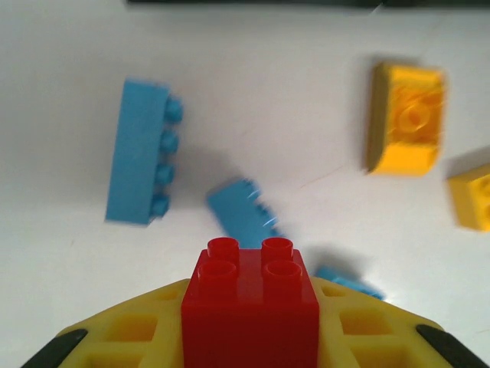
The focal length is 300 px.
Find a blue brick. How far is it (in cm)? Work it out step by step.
Location: (147, 141)
Edge pixels: (135, 223), (155, 84)
Span in pixels = √((155 − 135)² + (223 − 84)²) = 140 px
Actual span ≈ 6.3 cm
Depth = focal length × actual span / span in pixels = 300 × 6.3 / 140 = 13.5 cm
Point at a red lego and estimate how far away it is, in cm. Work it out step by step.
Location: (250, 304)
Edge pixels: (182, 302), (317, 302)
Span in pixels = 317 − 182 = 135 px
Actual span ≈ 2.9 cm
Depth = focal length × actual span / span in pixels = 300 × 2.9 / 135 = 6.4 cm
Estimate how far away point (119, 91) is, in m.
0.160
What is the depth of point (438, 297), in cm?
19.0
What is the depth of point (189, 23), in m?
0.162
